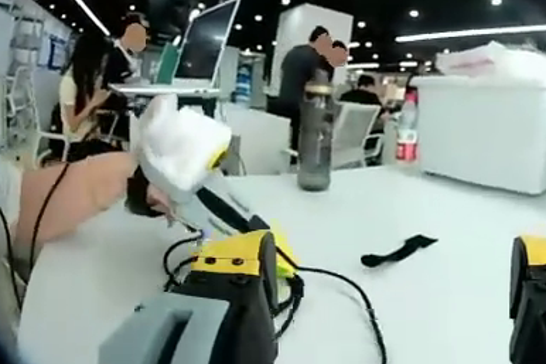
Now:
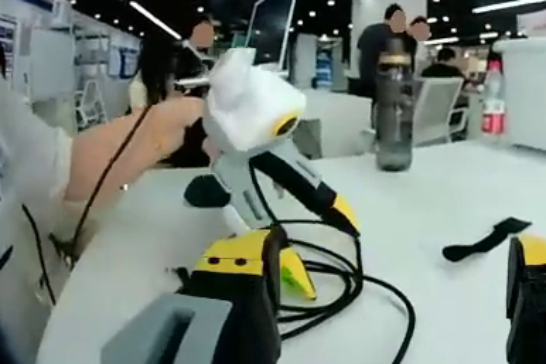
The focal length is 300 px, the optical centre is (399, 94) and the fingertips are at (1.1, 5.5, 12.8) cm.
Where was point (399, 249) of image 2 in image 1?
[324, 255]
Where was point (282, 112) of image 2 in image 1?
[214, 151]
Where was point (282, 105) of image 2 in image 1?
[214, 144]
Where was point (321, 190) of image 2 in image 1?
[254, 222]
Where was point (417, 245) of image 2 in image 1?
[340, 254]
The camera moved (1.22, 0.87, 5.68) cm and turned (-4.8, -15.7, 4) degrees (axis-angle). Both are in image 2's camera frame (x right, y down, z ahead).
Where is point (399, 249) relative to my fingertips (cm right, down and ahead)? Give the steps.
Same point in image 1: (324, 255)
Lens distortion: too large to triangulate
Estimated depth ≈ 28.0 cm
Right of the camera ≈ 0.0 cm
Down from the camera ≈ 16.1 cm
Offset = (right, down, depth) − fingertips = (0.0, 16.1, 28.0) − (1.1, 5.5, 12.8) = (-1.1, 10.6, 15.2) cm
Would closing now pinch that exact spot? no
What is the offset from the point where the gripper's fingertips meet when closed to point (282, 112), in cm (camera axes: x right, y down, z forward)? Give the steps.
Same point in image 1: (214, 151)
Lens distortion: too large to triangulate
Estimated depth ≈ 22.3 cm
Right of the camera ≈ -9.2 cm
Down from the camera ≈ 1.5 cm
Offset = (right, down, depth) − fingertips = (-9.2, 1.5, 22.3) − (1.1, 5.5, 12.8) = (-10.3, -4.0, 9.5) cm
Would closing now pinch that exact spot? no
